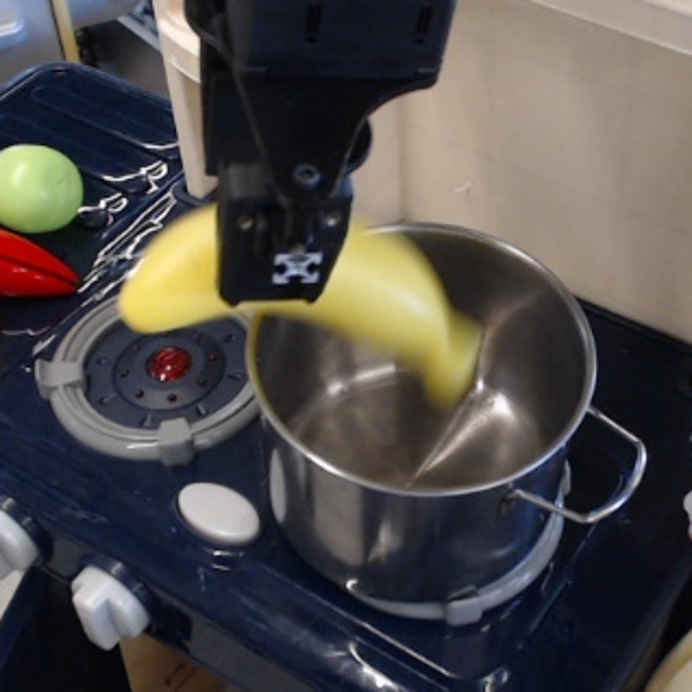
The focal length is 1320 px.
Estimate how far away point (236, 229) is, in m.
0.29
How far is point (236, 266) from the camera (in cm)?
30.5
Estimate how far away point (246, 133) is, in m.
0.36
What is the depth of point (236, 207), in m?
0.29
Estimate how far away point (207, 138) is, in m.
0.36
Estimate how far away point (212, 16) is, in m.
0.33
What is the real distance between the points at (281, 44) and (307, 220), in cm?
3.9
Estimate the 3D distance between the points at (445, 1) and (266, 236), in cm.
6.5
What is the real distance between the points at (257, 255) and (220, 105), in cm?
6.6
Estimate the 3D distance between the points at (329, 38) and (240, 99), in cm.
6.9
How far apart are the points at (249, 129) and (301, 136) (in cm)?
8.1
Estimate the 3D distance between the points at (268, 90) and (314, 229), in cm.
3.3
